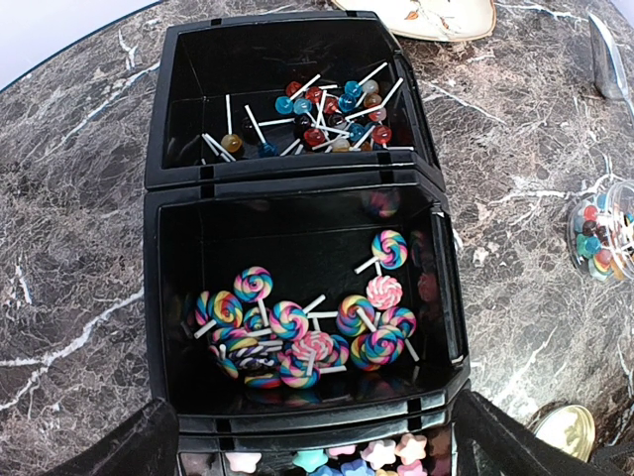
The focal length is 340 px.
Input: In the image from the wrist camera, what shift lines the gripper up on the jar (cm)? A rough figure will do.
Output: Adjust 25cm right and 1cm up.
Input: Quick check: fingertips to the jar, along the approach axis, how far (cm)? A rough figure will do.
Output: 14cm along the approach axis.
